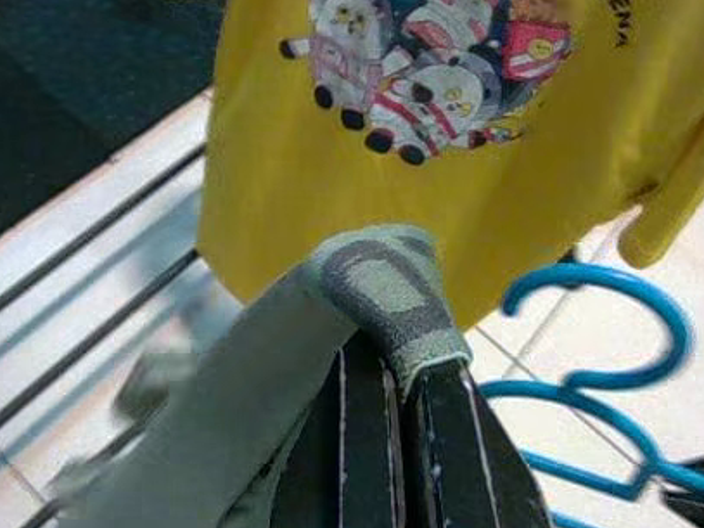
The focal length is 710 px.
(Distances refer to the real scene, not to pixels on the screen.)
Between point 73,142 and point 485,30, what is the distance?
736 mm

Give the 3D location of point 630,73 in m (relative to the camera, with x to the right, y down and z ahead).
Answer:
(0.179, -0.122, 0.447)

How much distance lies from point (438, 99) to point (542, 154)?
0.087m

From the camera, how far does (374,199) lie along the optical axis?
604 mm

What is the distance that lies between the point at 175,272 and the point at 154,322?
112 millimetres

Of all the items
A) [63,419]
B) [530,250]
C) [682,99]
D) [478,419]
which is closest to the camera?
[478,419]

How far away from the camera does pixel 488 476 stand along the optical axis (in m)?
0.076

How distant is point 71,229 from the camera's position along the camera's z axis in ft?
3.166

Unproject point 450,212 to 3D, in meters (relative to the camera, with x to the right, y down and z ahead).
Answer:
(0.081, -0.043, 0.585)

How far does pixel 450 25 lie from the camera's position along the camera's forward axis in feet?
1.577

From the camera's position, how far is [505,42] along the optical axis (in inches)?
18.70

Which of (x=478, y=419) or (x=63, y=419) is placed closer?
(x=478, y=419)

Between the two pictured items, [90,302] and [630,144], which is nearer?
[630,144]

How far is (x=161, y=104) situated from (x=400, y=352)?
1.054 metres

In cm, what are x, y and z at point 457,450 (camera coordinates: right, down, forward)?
(1.1, 2.0, 7.8)

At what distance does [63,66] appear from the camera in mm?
1064

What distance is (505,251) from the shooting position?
58.6 cm

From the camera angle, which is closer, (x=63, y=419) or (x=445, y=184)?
(x=445, y=184)

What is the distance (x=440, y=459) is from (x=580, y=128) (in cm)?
45.2

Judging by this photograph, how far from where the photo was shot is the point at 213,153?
0.674 metres

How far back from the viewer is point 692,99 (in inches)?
17.29

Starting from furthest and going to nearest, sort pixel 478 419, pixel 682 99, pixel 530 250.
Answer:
pixel 530 250 > pixel 682 99 > pixel 478 419
